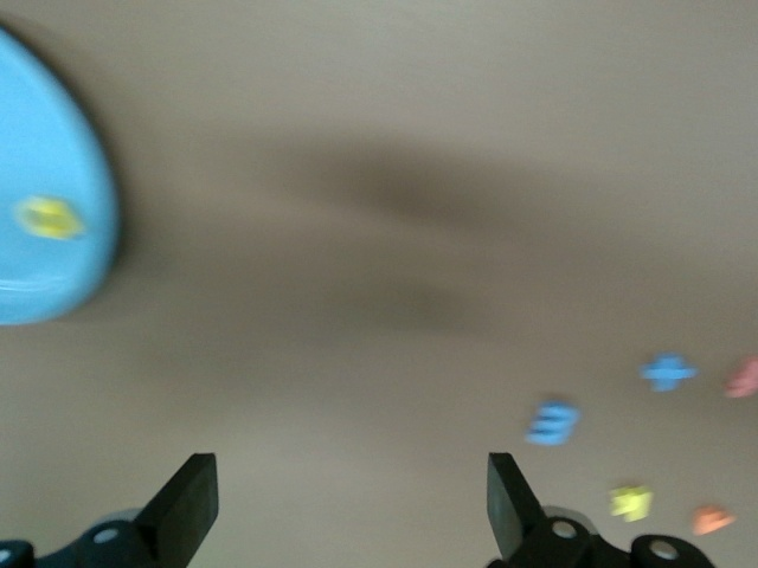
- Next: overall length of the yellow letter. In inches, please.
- about 1.7 inches
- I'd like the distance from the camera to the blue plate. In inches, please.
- about 11.0 inches
